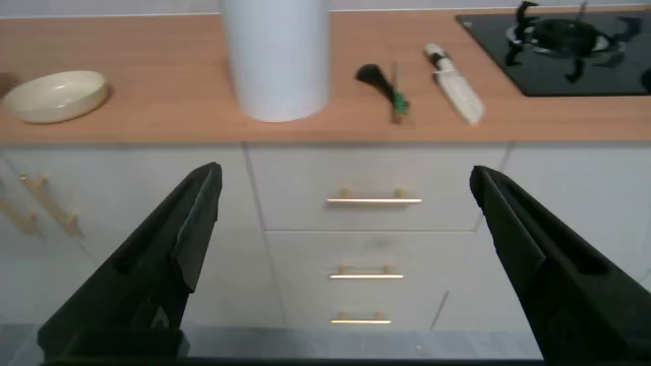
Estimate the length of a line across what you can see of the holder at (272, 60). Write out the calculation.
Real span ≈ 13.0 cm
Opposite edges: (231, 61), (328, 59)
Span in the image = sqrt((328 - 231)^2 + (61 - 59)^2) = 97 px
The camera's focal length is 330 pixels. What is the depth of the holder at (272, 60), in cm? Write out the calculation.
Distance from the camera = focal length * real span / span in the image = 330 * 13.0 / 97 = 44.2 cm
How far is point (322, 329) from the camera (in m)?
1.016
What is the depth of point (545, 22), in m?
0.700
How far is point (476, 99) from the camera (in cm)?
50.1
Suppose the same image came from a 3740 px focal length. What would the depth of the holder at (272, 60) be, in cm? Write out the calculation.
Distance from the camera = focal length * real span / span in the image = 3740 * 13.0 / 97 = 501.2 cm
